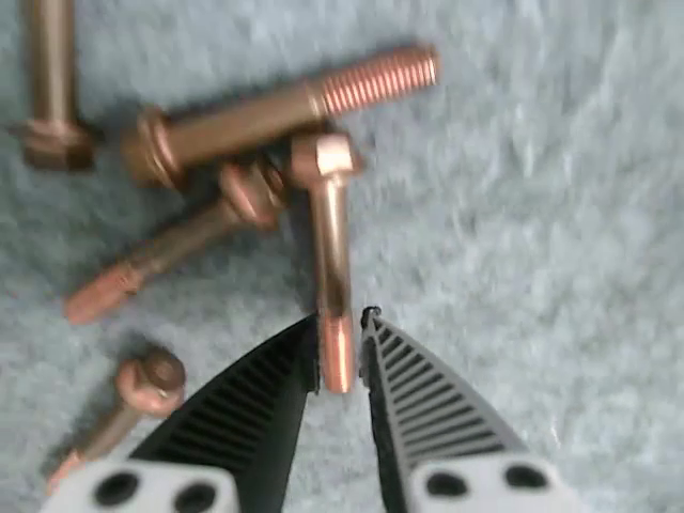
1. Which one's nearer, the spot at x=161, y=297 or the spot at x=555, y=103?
the spot at x=555, y=103
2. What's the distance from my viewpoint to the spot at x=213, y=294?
13.8 centimetres
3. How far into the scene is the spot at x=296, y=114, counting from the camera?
11.0 centimetres
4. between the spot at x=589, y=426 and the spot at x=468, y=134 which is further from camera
the spot at x=589, y=426
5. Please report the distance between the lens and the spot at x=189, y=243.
12.4 centimetres
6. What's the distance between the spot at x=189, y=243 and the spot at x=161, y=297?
2.4 centimetres
